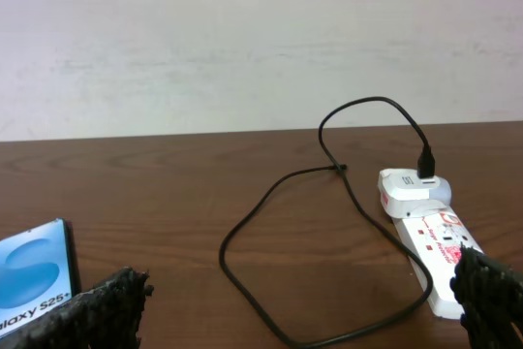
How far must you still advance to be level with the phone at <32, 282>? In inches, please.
6.4 in.
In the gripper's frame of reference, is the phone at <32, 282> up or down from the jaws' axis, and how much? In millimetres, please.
Down by 156 mm.
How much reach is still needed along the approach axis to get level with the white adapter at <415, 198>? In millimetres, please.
213 mm.
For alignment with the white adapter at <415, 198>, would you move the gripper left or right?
Right.
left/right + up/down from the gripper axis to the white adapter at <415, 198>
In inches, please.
Right by 5.2 in / down by 3.4 in.
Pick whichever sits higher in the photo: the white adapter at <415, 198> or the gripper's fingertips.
The white adapter at <415, 198>.
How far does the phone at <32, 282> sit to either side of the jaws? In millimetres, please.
Left by 253 mm.
